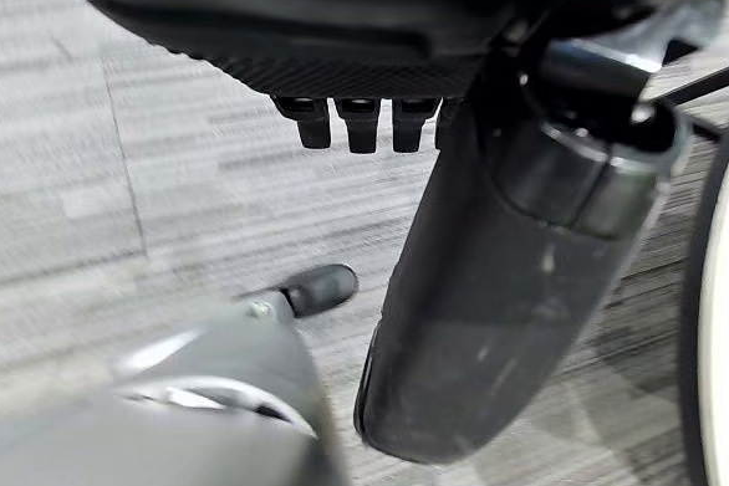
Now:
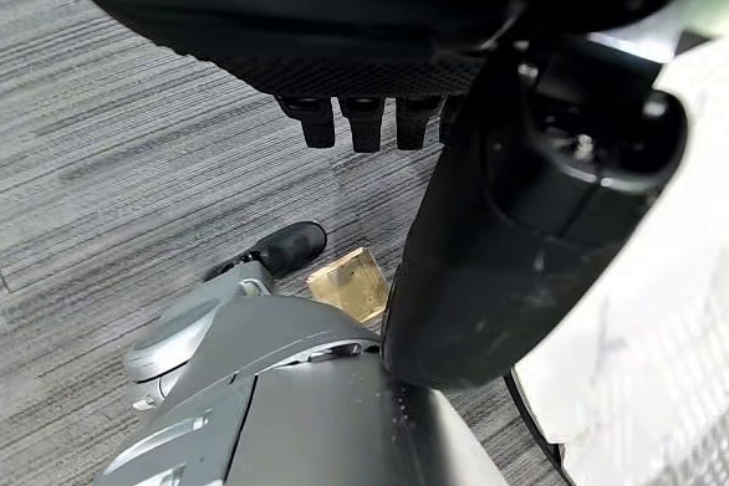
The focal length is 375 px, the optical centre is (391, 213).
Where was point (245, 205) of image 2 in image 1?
[372, 225]
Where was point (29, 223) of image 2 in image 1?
[182, 199]
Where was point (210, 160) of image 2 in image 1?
[351, 177]
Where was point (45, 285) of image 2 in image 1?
[181, 260]
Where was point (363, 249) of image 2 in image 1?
hidden
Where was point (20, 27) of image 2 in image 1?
hidden
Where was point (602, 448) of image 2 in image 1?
out of view
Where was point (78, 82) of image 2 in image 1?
hidden
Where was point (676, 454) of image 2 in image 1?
out of view
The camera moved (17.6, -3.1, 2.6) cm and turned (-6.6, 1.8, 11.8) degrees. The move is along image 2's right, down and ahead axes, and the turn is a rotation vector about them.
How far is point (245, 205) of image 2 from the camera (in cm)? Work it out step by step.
In image 1: (372, 225)
Lens distortion: small
With the camera's turn undone = (372, 225) rotated by (6.6, -1.8, -11.8) degrees = (359, 187)
Shift in x = 359 − 245 = 114 px
Pixels from centre = 359 − 391 = -32 px
Depth = (focal length × move right − pixels from centre × move ahead) ÷ shift = (375 × 17.6 − (-32) × 2.6) ÷ 114 = (6600 − (-83.2)) ÷ 114 = 6683.2 ÷ 114 = 58.6 cm
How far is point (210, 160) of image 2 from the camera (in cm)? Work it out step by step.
In image 1: (351, 177)
Lens distortion: small
With the camera's turn undone = (351, 177) rotated by (6.6, -1.8, -11.8) degrees = (327, 143)
Shift in x = 327 − 210 = 117 px
Pixels from centre = 327 − 391 = -64 px
Depth = (focal length × move right − pixels from centre × move ahead) ÷ shift = (375 × 17.6 − (-64) × 2.6) ÷ 117 = (6600 − (-166.4)) ÷ 117 = 6766.4 ÷ 117 = 57.8 cm
